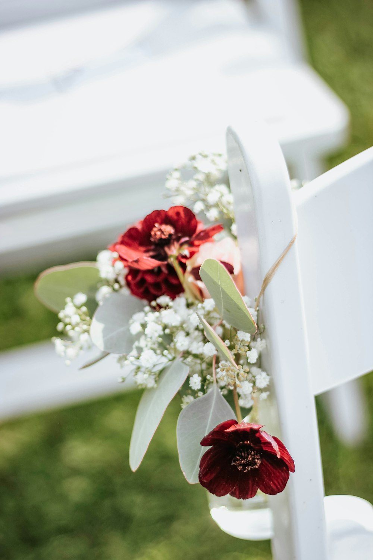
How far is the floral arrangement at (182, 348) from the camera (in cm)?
73.4
